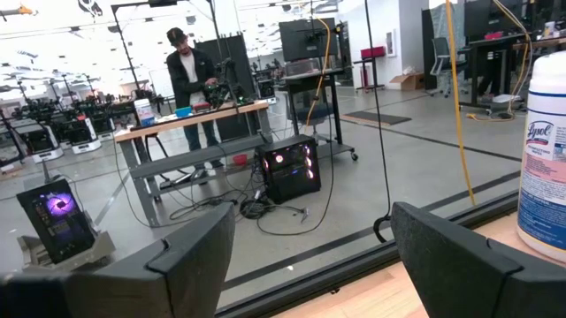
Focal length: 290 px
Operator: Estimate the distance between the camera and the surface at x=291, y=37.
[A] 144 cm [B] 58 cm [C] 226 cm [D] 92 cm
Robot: [C] 226 cm
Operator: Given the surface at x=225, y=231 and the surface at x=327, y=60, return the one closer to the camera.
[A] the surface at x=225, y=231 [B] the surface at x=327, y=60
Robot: [A] the surface at x=225, y=231
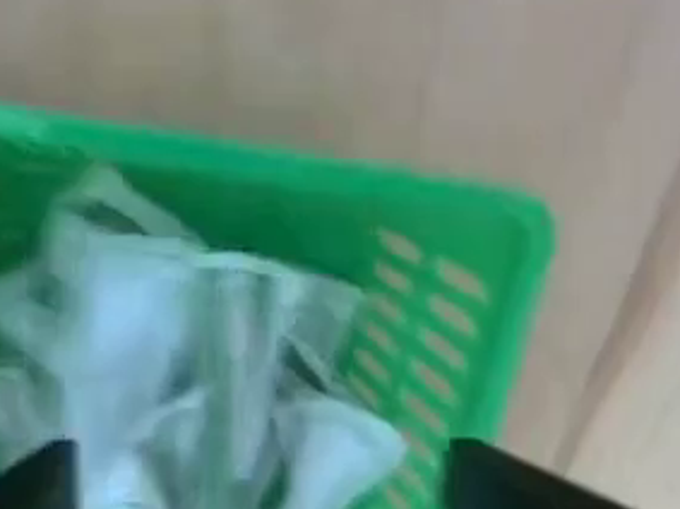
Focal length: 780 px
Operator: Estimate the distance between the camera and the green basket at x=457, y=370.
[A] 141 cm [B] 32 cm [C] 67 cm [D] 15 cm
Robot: [D] 15 cm
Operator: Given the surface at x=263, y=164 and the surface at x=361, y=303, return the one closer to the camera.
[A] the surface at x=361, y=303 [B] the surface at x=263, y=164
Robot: [B] the surface at x=263, y=164
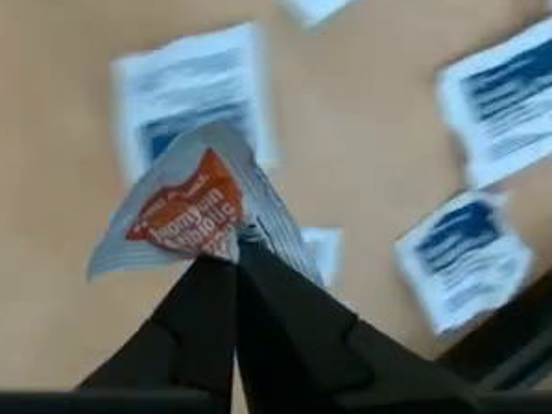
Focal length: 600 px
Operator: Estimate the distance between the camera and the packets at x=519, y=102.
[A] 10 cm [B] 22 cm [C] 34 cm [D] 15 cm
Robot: [B] 22 cm
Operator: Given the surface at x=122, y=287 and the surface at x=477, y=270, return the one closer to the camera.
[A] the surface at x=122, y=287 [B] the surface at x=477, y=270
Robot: [A] the surface at x=122, y=287
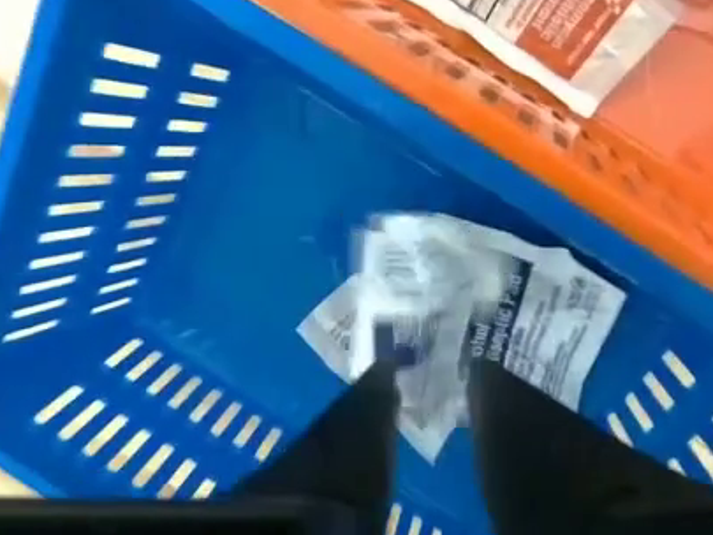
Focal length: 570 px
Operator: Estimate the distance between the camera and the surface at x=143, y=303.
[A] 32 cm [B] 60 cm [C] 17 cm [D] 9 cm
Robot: [C] 17 cm
